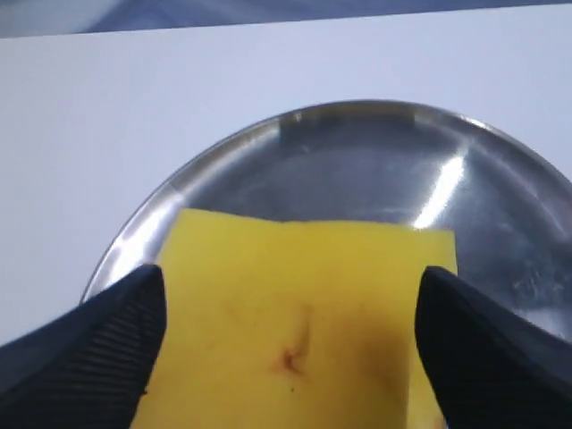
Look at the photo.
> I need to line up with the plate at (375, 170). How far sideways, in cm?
It comes to 6 cm right.
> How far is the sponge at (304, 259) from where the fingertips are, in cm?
It measures 6 cm.
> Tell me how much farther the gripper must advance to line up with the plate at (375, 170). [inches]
Something like 6 in.
